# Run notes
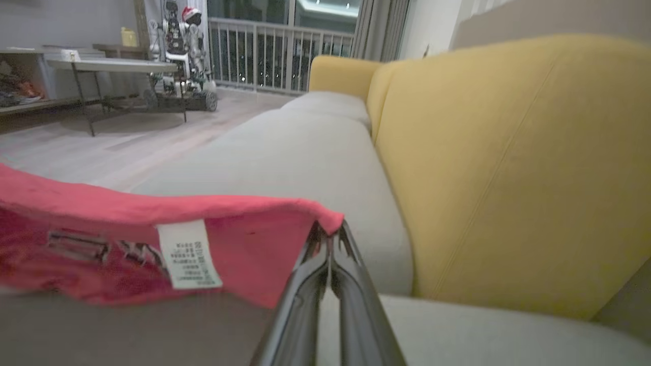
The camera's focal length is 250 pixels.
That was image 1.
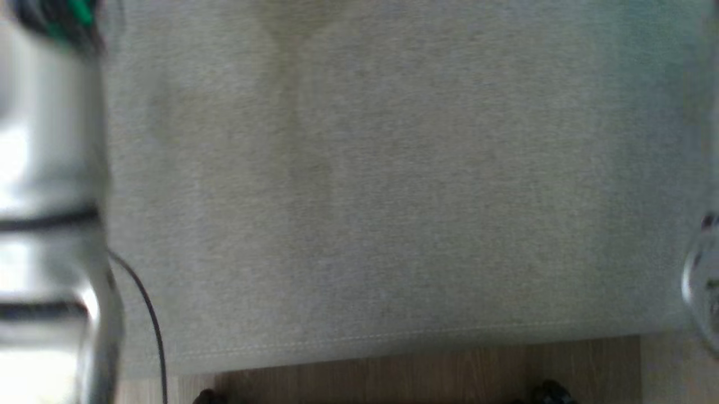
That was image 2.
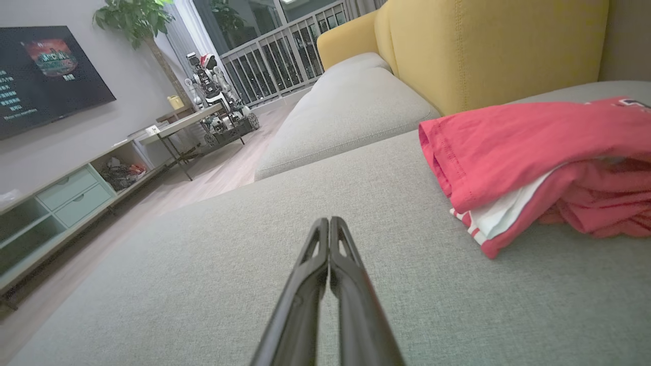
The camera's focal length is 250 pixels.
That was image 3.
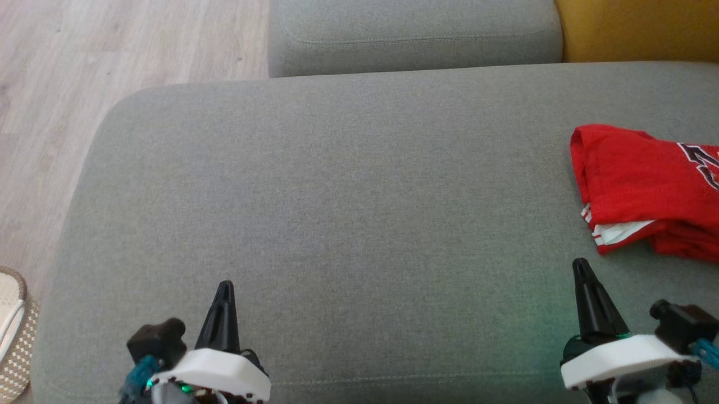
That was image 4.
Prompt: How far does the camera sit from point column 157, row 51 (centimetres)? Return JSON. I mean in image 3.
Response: {"estimate_cm": 290.1}

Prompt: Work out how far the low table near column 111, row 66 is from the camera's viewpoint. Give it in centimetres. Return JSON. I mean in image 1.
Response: {"estimate_cm": 155.4}

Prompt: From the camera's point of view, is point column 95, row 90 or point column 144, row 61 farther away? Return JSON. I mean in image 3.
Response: {"estimate": "point column 144, row 61"}

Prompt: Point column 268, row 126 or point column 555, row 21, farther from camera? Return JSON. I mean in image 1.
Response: {"estimate": "point column 268, row 126"}

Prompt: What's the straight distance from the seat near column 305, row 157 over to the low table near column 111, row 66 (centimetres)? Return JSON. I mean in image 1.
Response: {"estimate_cm": 168.8}

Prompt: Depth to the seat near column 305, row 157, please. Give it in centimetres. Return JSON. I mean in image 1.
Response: {"estimate_cm": 72.6}

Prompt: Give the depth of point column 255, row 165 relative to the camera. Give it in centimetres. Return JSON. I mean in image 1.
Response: {"estimate_cm": 62.7}

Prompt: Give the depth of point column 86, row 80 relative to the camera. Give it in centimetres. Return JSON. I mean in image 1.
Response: {"estimate_cm": 191.5}

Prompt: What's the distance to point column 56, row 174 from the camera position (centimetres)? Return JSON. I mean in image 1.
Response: {"estimate_cm": 114.1}

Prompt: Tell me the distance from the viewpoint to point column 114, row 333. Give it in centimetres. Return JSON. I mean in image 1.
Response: {"estimate_cm": 22.7}

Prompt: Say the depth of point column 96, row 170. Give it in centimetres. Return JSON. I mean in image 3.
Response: {"estimate_cm": 213.8}

